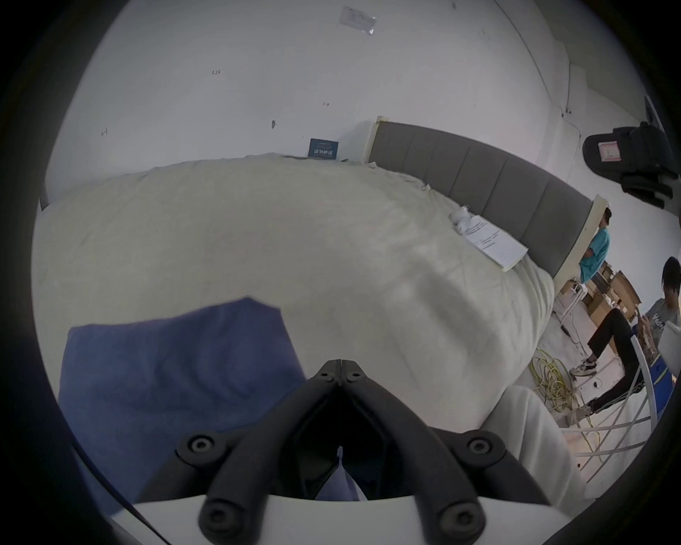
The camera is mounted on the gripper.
Quick check: how far is the surface at x=489, y=264 from the surface at x=441, y=246? In centimeters, please. -> 15.5 centimeters
The surface at x=340, y=319 is how far from the camera? In centimeters, please. -> 21.3 centimeters
Estimate how far the surface at x=230, y=256 lies from the surface at x=340, y=319 in the physical scene. In centimeters, please. -> 16.5 centimeters
How much is the distance from the surface at x=446, y=305 to the surface at x=205, y=209? In centimeters, please. -> 44.6 centimeters
How far off is the surface at x=446, y=305 from whoever took this picture? In centimeters, please. -> 26.7 centimeters
What's the depth to the surface at x=360, y=141? In centimeters, please. -> 111.8 centimeters
I want to know how far the surface at x=230, y=256 is from the camera. In centimeters, please. -> 24.4 centimeters
